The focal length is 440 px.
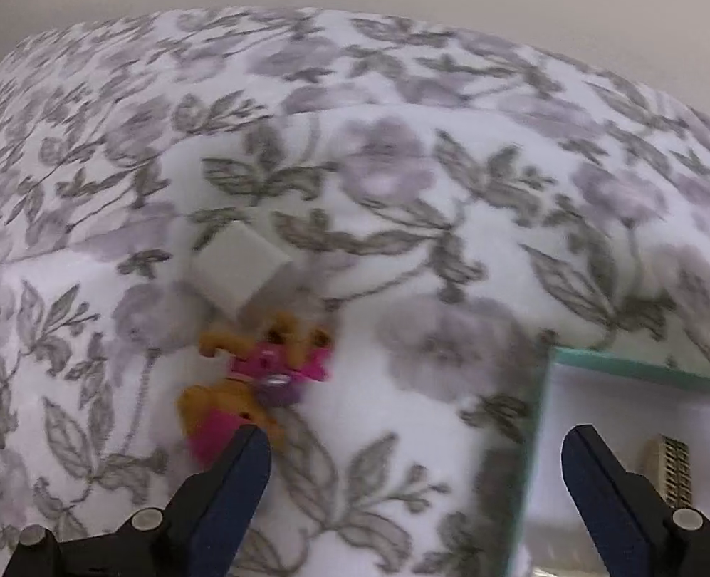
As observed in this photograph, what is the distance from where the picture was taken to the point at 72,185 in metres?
0.285

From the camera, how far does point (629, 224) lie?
0.230m

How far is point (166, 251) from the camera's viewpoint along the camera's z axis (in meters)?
0.245

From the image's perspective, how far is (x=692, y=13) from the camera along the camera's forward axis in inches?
8.96

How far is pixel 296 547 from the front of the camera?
16.9 cm

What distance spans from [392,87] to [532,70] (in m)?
0.118

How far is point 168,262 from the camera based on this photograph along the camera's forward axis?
242mm

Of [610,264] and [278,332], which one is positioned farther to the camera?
[610,264]

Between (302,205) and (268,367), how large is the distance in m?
0.105

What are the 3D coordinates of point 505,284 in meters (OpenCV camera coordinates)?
(0.078, -0.002, 0.219)

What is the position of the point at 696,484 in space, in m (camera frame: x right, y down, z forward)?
(0.171, 0.099, 0.155)

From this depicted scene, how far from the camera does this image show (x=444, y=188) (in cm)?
24.8

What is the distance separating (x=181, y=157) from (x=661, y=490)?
339mm

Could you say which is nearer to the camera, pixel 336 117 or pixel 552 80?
pixel 336 117

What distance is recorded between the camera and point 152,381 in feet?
0.687

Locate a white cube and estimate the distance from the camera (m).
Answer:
(238, 266), 0.207 m

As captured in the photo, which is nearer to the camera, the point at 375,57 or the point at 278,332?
the point at 278,332

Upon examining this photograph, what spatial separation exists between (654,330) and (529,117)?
166mm
